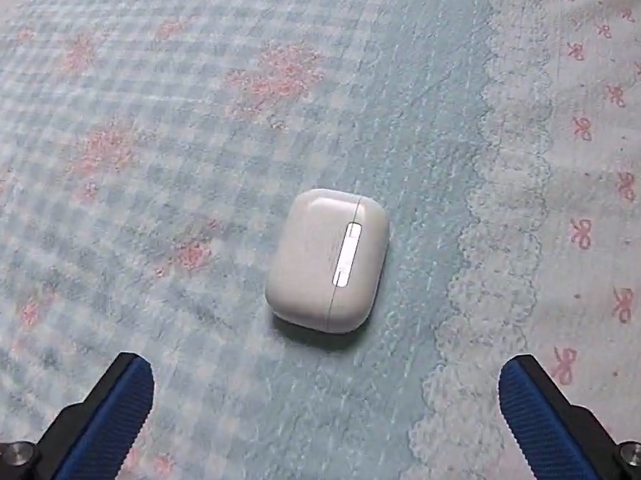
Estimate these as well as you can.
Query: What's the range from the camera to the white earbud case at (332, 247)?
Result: About 17.6 cm.
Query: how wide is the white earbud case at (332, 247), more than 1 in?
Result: Yes.
